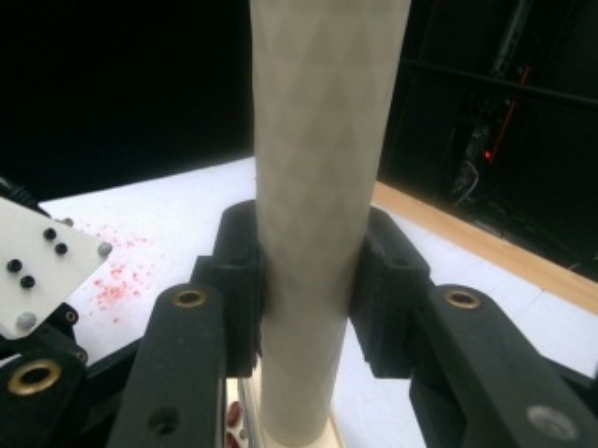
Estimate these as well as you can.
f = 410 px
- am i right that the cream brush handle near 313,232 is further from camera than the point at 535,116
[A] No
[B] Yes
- [A]
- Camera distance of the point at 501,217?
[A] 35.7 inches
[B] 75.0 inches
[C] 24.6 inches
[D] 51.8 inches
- [B]
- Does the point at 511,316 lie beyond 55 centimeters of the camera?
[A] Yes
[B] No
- [B]
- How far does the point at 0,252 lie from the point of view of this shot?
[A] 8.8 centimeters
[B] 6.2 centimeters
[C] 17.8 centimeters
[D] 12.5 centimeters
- [D]
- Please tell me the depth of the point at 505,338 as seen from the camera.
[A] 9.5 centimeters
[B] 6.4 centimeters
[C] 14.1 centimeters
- [B]
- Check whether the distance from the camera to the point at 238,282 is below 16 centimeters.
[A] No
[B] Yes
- [B]
